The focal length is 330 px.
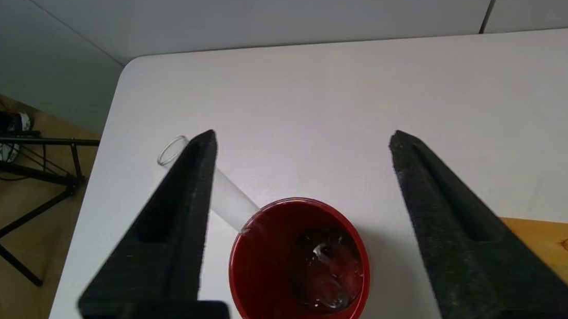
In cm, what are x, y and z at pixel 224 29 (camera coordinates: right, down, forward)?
(-6.1, -13.3, 33.4)

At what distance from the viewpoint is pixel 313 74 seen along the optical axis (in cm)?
33.0

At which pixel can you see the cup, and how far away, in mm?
(259, 268), 230 mm

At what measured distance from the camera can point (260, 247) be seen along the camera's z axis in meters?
0.228

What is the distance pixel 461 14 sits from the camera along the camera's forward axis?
27.1 centimetres

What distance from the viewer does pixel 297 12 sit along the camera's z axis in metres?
0.295

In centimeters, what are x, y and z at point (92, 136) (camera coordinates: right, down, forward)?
(-87.6, -10.7, 149.4)

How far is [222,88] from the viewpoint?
0.358 meters

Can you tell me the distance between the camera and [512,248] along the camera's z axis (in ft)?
0.244

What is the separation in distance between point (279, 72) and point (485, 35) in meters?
0.189

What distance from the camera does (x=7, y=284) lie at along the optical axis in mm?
1385

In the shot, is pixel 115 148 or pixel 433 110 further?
pixel 115 148

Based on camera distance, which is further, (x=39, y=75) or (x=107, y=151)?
(x=39, y=75)

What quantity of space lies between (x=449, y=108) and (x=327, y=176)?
117 millimetres

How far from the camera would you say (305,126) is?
1.035 ft

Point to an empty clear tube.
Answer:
(228, 203)

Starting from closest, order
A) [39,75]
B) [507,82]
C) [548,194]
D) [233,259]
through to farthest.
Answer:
[233,259]
[548,194]
[507,82]
[39,75]

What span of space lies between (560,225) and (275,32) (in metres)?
0.277

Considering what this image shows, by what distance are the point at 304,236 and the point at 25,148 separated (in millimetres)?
1835
